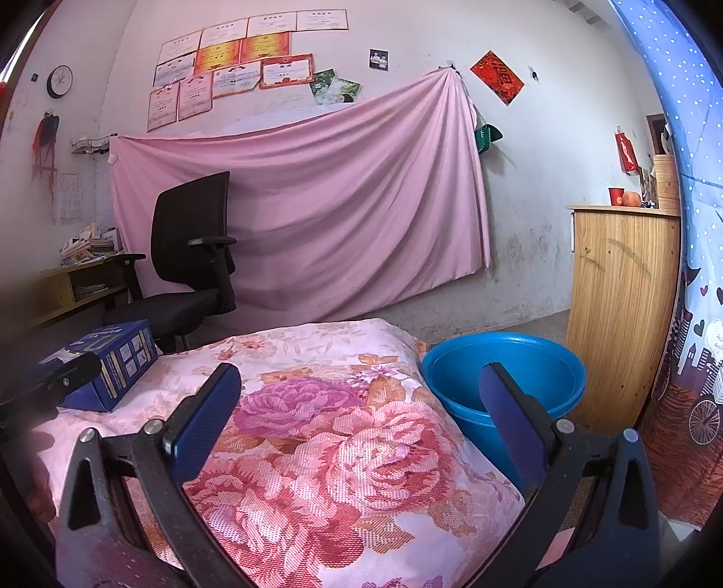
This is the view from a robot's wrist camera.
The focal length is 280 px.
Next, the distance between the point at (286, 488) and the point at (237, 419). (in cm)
Estimated: 10.9 cm.

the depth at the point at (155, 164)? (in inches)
38.8 in.

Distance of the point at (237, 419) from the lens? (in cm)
Roughly 23.3 cm.

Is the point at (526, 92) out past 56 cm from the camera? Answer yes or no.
yes

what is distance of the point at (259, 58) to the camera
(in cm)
It's 100.8 cm away.

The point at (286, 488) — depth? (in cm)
14.9 cm.

